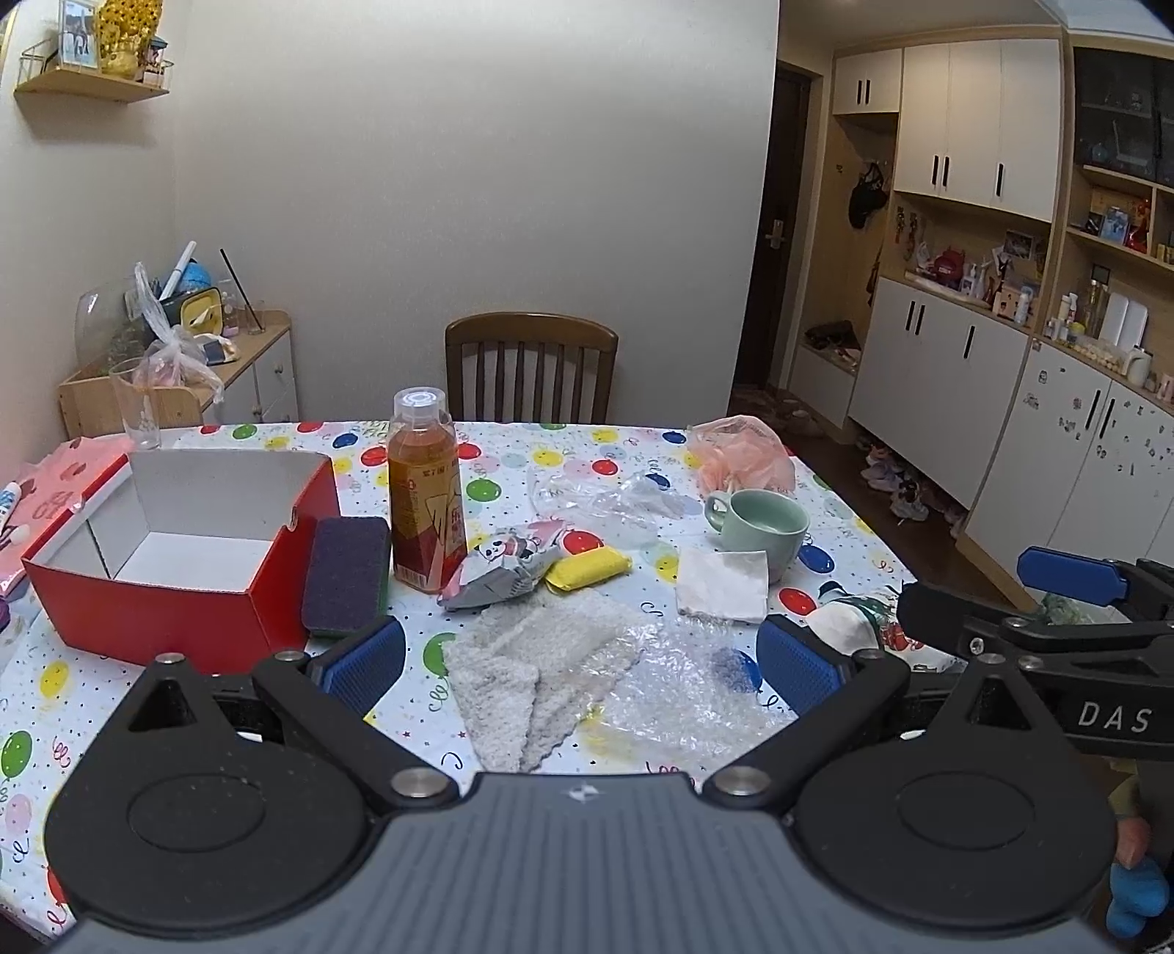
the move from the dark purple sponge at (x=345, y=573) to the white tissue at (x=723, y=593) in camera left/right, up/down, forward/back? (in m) 0.331 right, then 0.028 down, then 0.076 forward
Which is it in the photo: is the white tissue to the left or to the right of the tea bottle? right
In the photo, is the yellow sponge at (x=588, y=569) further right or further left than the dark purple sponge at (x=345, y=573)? right
